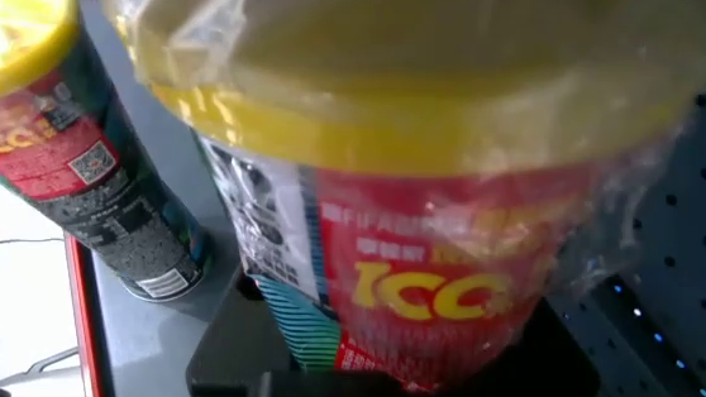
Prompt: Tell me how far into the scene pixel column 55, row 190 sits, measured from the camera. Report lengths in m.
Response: 0.174 meters

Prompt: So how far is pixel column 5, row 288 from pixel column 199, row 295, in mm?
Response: 1116 millimeters

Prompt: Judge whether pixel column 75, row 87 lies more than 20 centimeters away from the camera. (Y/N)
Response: N

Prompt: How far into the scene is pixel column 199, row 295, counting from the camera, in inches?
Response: 11.0 inches

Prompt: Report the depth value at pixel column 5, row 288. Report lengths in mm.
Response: 1032 millimeters

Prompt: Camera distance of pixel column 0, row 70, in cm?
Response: 13.6 centimeters

